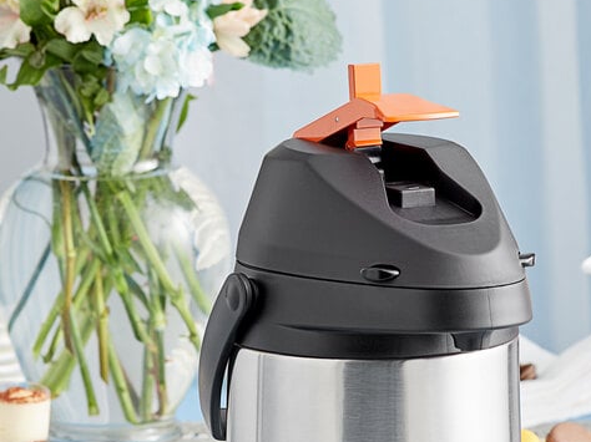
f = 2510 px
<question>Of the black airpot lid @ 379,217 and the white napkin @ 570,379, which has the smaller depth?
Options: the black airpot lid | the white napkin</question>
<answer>the black airpot lid</answer>
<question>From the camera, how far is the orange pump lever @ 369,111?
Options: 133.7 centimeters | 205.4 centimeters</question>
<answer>133.7 centimeters</answer>
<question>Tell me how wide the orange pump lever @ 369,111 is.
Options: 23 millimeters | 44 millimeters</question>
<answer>44 millimeters</answer>
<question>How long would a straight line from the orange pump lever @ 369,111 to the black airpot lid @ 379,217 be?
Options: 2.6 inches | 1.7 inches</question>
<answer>2.6 inches</answer>
